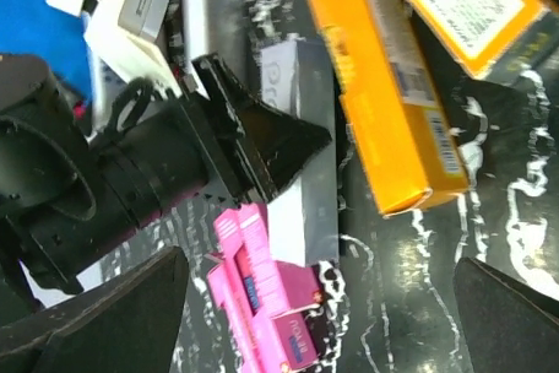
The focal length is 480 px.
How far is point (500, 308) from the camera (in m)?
0.109
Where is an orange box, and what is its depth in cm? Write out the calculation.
Pixel: (384, 88)
Edges: (339, 79), (420, 50)
Size in pixels = √((420 − 339)² + (79 − 50)²) = 86 px
Physical size ≈ 5.6 cm
Distance from the camera = focal length × physical size / size in pixels = 480 × 5.6 / 86 = 31.3 cm
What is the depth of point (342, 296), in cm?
39.5
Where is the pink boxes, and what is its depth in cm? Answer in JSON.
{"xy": [269, 311], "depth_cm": 40.6}
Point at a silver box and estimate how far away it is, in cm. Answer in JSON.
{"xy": [314, 193], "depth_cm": 36.6}
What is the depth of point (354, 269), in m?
0.383
